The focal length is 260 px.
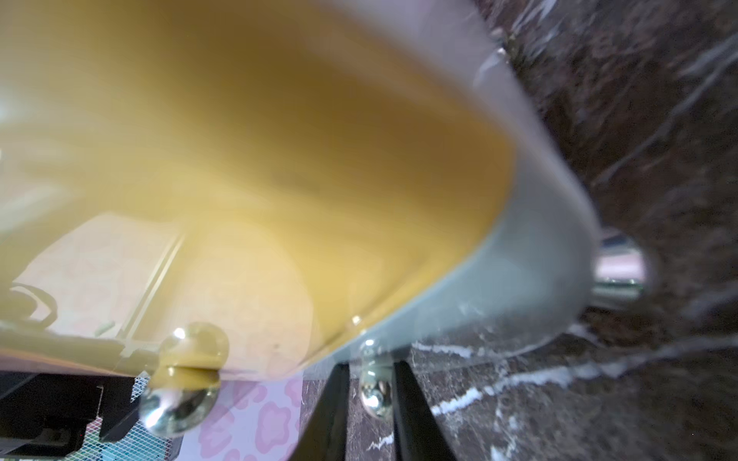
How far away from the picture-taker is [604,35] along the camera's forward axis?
0.109 metres

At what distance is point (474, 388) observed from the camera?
0.469ft

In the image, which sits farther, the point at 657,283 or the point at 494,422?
the point at 494,422

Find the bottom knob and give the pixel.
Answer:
(375, 385)

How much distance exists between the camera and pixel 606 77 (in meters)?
0.106

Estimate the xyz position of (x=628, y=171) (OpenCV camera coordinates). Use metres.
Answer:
(0.096, -0.020, 0.094)

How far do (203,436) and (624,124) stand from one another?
0.773 meters

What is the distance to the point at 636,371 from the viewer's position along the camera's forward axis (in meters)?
0.084

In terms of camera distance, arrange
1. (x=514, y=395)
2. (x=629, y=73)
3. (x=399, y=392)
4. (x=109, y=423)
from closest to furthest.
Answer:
(x=399, y=392)
(x=629, y=73)
(x=514, y=395)
(x=109, y=423)

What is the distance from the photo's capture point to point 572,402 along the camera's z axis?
9.9 centimetres

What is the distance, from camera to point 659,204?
3.35 inches

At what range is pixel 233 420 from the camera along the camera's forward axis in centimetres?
57.6

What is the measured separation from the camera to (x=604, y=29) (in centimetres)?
10.9

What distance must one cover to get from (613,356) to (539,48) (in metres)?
0.140

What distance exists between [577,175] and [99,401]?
388mm

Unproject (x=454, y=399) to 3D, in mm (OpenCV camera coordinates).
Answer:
(53, 94, 156)

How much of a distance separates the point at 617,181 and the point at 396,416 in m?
0.111

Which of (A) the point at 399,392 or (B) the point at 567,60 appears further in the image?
(B) the point at 567,60
